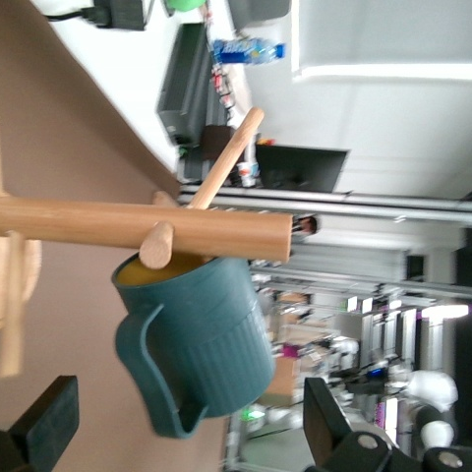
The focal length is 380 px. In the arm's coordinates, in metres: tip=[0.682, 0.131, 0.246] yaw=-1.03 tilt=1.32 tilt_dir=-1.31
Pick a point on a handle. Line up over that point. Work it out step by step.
Handle: at (171, 423)
Going straight down, the gripper lands at: (6, 351)
Gap right in the image: about 0.012 m
Gap up in the image: about -0.039 m
Image right, in the arm's axes = (cos(yaw), sin(yaw)) = (cos(-1.03), sin(-1.03)) = (0.515, -0.857)
Image up, in the arm's axes = (-sin(yaw), cos(yaw)) = (0.857, 0.515)
Move = gap right * image right + gap up * image up = 0.012 * (0.515, -0.857) + (-0.039) * (0.857, 0.515) = (-0.027, -0.030) m
Goal = tip + move = (0.682, 0.131) + (-0.027, -0.030) = (0.655, 0.101) m
Distance to move = sqrt((-0.027)^2 + (-0.030)^2) = 0.040 m
Lined up before the move (within 0.02 m)? 0.040 >= 0.02, so no
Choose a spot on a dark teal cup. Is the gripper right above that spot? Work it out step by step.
Dark teal cup: at (193, 346)
Going straight down, the gripper lands at: (6, 351)
Gap right in the image: about 0.040 m
Gap up in the image: about -0.011 m
Image right, in the arm's axes = (cos(yaw), sin(yaw)) = (cos(-1.03), sin(-1.03)) = (0.515, -0.857)
Image up, in the arm's axes = (-sin(yaw), cos(yaw)) = (0.857, 0.515)
Move = gap right * image right + gap up * image up = 0.040 * (0.515, -0.857) + (-0.011) * (0.857, 0.515) = (0.011, -0.040) m
Goal = tip + move = (0.682, 0.131) + (0.011, -0.040) = (0.693, 0.091) m
Distance to move = sqrt(0.011^2 + (-0.040)^2) = 0.041 m
Lined up (within 0.02 m)? 0.041 >= 0.02, so no
